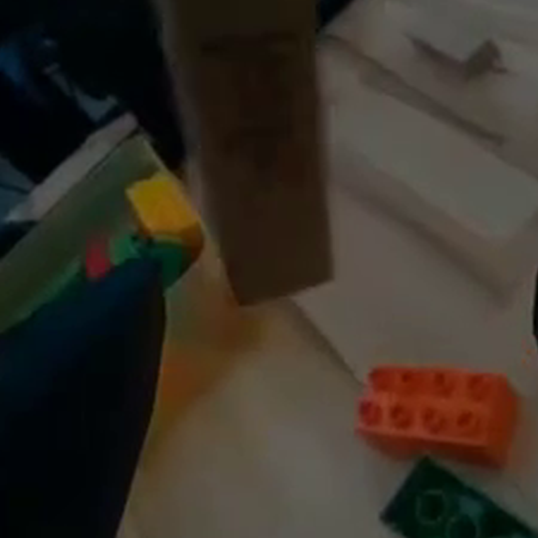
**Question:** Check the length of the small orange block @ (433, 412). In inches, please.
**Answer:** 2.5

**Question:** Ignore everything else; how wide is the small orange block @ (433, 412), in inches?
**Answer:** 1.3

